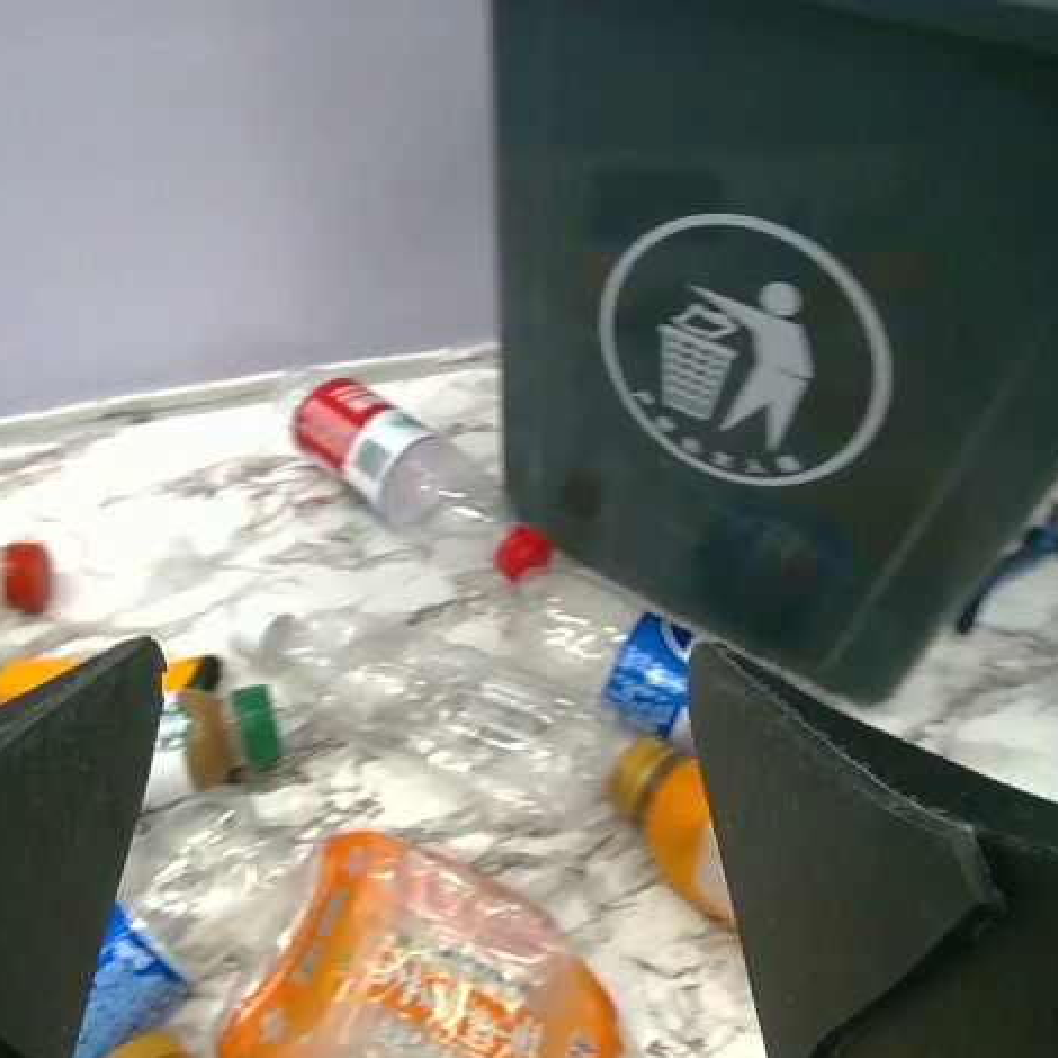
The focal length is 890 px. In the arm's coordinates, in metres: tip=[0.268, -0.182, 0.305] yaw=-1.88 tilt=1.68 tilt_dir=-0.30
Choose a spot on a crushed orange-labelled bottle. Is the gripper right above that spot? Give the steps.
Crushed orange-labelled bottle: at (404, 962)
Going straight down, the gripper lands: below the image
Error right in the image ≈ -0.011 m
Error up in the image ≈ 0.043 m
Image right, in the arm's axes = (cos(yaw), sin(yaw)) = (cos(-1.88), sin(-1.88)) = (-0.304, -0.953)
Image up, in the arm's axes = (-sin(yaw), cos(yaw)) = (0.953, -0.304)
Move = error right · image right + error up · image up = -0.011 · (-0.304, -0.953) + 0.043 · (0.953, -0.304) = (0.044, -0.003) m
Target = tip + move = (0.268, -0.182) + (0.044, -0.003) = (0.312, -0.185) m
Distance to move = √(0.044² + (-0.003)²) = 0.044 m
Lined up (within 0.02 m)? 0.044 ≥ 0.02, so no
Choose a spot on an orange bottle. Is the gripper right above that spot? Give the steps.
Orange bottle: at (653, 788)
Going straight down, the gripper lands: below the image
Error right in the image ≈ 0.102 m
Error up in the image ≈ 0.126 m
Image right, in the arm's axes = (cos(yaw), sin(yaw)) = (cos(-1.88), sin(-1.88)) = (-0.304, -0.953)
Image up, in the arm's axes = (-sin(yaw), cos(yaw)) = (0.953, -0.304)
Move = error right · image right + error up · image up = 0.102 · (-0.304, -0.953) + 0.126 · (0.953, -0.304) = (0.089, -0.136) m
Target = tip + move = (0.268, -0.182) + (0.089, -0.136) = (0.357, -0.318) m
Distance to move = √(0.089² + (-0.136)²) = 0.163 m
Lined up (within 0.02 m)? 0.163 ≥ 0.02, so no
